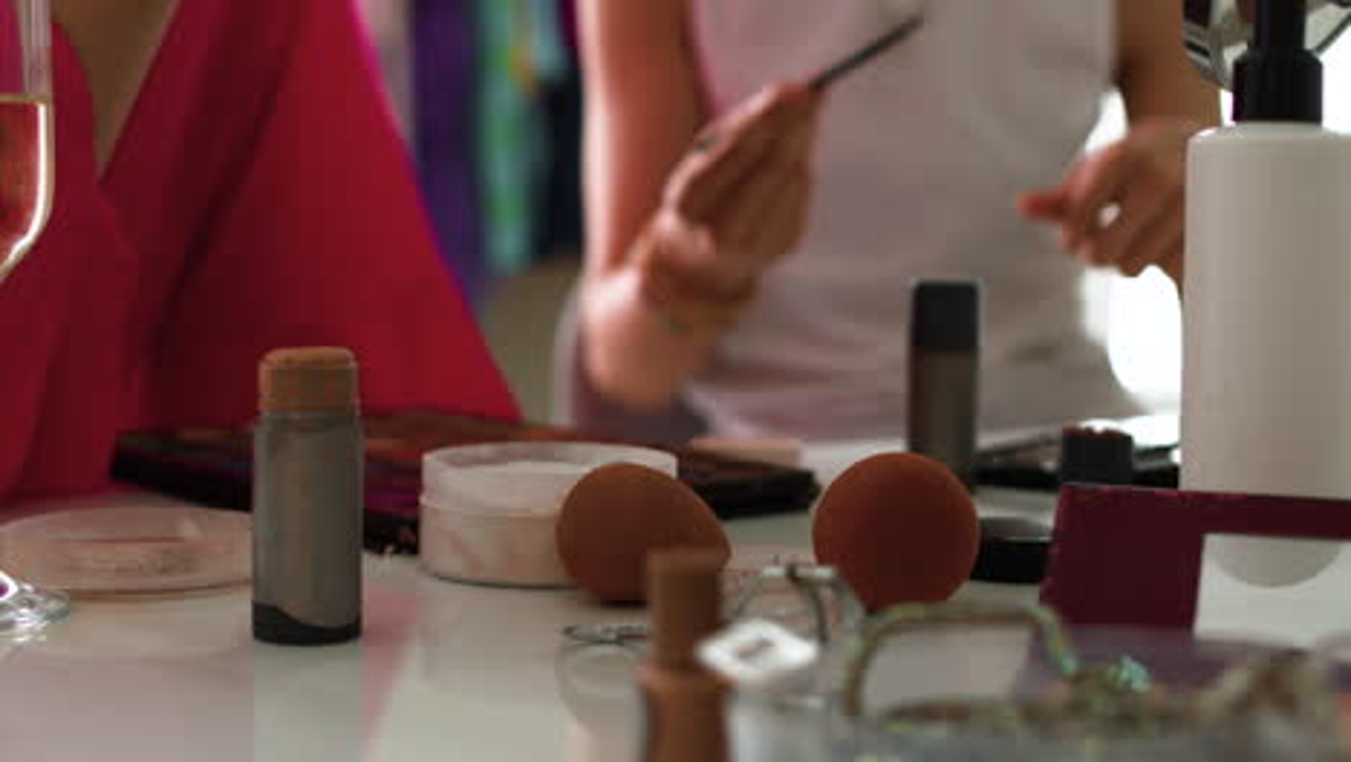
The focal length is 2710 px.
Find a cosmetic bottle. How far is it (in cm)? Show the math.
Position in the image: (307, 497)
Edge pixels: (304, 645), (310, 350)
Size in the image = sqrt((310 - 304)^2 + (645 - 350)^2) = 295 px
Real size ≈ 8.0 cm
Depth = focal length * real size / size in the image = 2710 * 8.0 / 295 = 73.5 cm
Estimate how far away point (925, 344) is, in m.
0.991
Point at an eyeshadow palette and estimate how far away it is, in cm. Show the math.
Position in the image: (402, 469)
Edge pixels: (114, 463), (818, 486)
Size in the image = sqrt((818 - 114)^2 + (486 - 463)^2) = 704 px
Real size ≈ 24.4 cm
Depth = focal length * real size / size in the image = 2710 * 24.4 / 704 = 93.9 cm
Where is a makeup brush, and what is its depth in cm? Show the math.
Position in the image: (841, 67)
Edge pixels: (694, 148), (922, 21)
Size in the image = sqrt((922 - 694)^2 + (148 - 21)^2) = 261 px
Real size ≈ 11.8 cm
Depth = focal length * real size / size in the image = 2710 * 11.8 / 261 = 122.5 cm
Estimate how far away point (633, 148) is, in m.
1.417
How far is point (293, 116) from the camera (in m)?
1.127
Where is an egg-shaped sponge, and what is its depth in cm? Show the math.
Position in the image: (630, 529)
Edge pixels: (558, 546), (711, 509)
Size in the image = sqrt((711 - 558)^2 + (546 - 509)^2) = 157 px
Real size ≈ 4.5 cm
Depth = focal length * real size / size in the image = 2710 * 4.5 / 157 = 77.7 cm
